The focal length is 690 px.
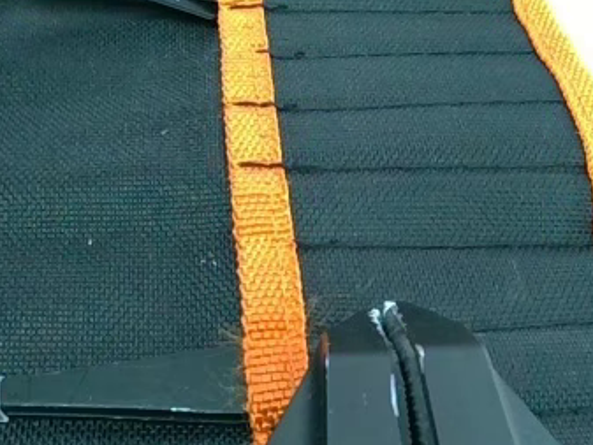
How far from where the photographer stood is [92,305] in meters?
0.113

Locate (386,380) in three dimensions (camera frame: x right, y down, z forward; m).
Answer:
(0.009, 0.017, 0.071)

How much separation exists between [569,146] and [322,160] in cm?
5.1

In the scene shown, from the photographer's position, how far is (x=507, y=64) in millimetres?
159

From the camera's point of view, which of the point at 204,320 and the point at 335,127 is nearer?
the point at 204,320

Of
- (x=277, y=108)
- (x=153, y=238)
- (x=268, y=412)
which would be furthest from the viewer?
(x=277, y=108)

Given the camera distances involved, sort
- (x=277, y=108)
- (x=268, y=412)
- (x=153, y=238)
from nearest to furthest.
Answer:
(x=268, y=412), (x=153, y=238), (x=277, y=108)

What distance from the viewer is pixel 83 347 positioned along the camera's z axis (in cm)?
10.9

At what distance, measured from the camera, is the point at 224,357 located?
0.107 metres

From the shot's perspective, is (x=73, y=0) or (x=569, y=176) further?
(x=73, y=0)

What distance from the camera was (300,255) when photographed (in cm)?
11.9

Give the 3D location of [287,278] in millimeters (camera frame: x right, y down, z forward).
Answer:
(-2, 10, 116)

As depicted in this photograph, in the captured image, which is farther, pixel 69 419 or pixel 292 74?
pixel 292 74

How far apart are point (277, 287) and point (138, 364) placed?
2.6 centimetres

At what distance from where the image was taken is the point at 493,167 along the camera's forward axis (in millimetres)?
135

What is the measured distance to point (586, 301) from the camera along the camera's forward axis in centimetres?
11.6

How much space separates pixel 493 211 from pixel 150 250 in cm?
6.2

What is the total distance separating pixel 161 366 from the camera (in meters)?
0.105

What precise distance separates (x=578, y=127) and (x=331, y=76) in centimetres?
5.4

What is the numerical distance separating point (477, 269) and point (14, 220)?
3.22 inches

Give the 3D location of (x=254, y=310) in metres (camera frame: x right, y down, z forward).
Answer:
(-0.007, 0.014, 0.112)

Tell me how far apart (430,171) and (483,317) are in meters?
0.033

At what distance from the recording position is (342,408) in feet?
0.220
